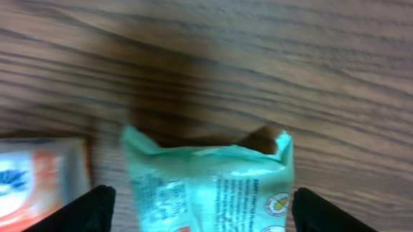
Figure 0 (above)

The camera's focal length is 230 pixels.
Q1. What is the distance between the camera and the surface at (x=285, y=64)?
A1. 116 millimeters.

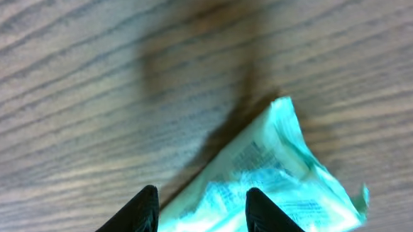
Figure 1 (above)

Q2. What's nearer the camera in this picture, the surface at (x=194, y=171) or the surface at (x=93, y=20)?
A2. The surface at (x=93, y=20).

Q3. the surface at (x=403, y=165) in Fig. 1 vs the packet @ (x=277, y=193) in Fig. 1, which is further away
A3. The surface at (x=403, y=165) in Fig. 1.

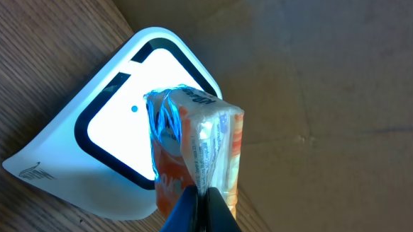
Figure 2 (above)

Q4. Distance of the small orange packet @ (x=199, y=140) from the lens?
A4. 85 millimeters.

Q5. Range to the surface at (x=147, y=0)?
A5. 214 millimeters.

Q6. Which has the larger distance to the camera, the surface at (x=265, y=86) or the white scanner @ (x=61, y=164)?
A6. The surface at (x=265, y=86).

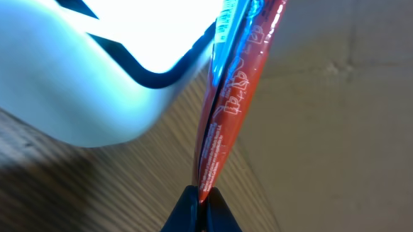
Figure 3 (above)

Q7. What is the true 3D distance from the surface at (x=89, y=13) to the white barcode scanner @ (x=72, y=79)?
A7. 23 millimeters.

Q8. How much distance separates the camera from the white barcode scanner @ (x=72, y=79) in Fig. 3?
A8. 77 millimeters.

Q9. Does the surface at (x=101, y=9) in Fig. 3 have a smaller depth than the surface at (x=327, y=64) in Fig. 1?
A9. Yes.

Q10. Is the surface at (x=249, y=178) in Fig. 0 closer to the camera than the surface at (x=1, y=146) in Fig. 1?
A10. Yes.

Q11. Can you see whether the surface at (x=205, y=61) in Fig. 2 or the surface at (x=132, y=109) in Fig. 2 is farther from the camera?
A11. The surface at (x=205, y=61) in Fig. 2.

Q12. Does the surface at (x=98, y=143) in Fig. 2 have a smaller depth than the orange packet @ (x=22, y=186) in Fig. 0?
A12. No.

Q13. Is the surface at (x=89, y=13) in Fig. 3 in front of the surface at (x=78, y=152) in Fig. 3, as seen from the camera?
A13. Yes.

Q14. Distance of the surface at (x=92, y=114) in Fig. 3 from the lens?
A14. 86 millimeters.

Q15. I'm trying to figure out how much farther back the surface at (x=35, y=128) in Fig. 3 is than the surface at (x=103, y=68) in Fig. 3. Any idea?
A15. 29 millimeters.

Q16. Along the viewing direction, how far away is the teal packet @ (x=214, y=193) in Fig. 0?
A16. 100 millimeters.

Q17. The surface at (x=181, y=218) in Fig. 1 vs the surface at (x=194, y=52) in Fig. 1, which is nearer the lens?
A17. The surface at (x=194, y=52) in Fig. 1.

